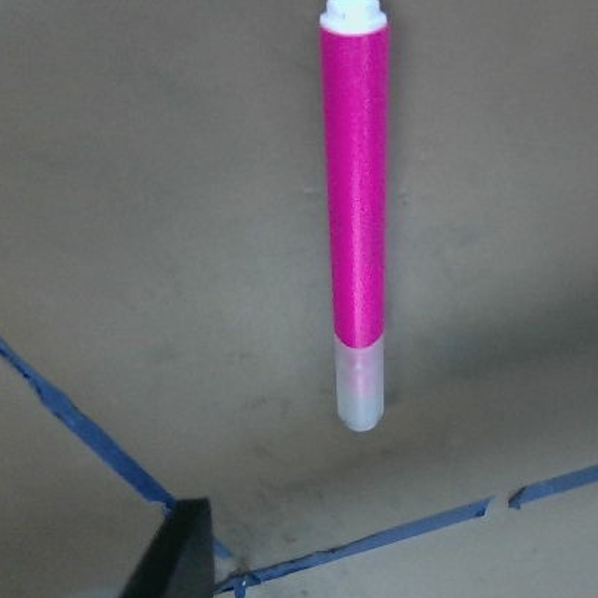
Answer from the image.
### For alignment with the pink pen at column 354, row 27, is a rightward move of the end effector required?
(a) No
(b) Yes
(a)

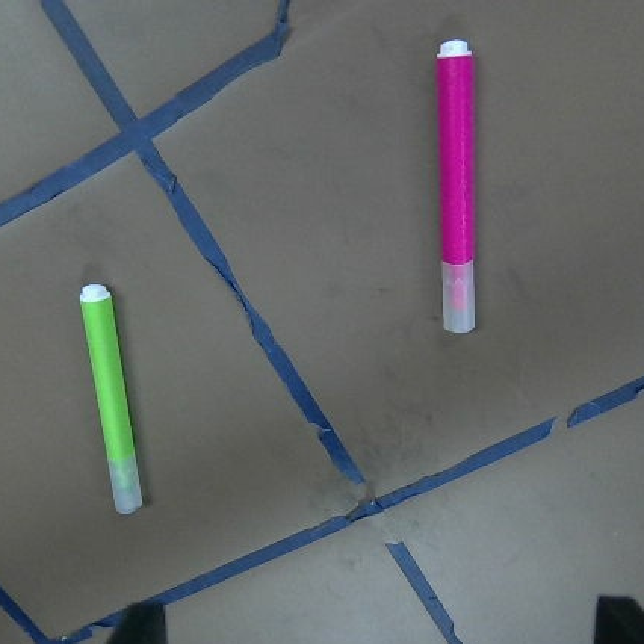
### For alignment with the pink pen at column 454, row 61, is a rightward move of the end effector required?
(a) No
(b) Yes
(b)

